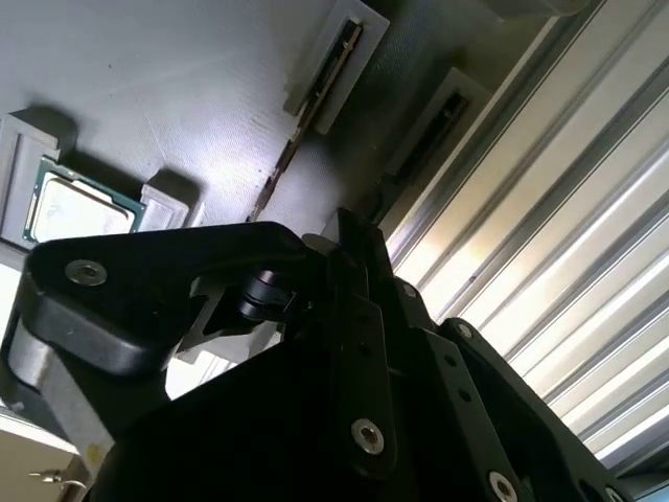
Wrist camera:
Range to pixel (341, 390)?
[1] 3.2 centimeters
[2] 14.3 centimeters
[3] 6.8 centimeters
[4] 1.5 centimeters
3
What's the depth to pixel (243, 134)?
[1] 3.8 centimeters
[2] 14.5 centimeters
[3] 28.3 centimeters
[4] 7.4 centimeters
2
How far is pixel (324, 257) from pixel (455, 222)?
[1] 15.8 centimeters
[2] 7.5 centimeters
2
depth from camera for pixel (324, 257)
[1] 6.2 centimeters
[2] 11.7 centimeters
2
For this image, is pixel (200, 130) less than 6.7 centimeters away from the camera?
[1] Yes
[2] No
2
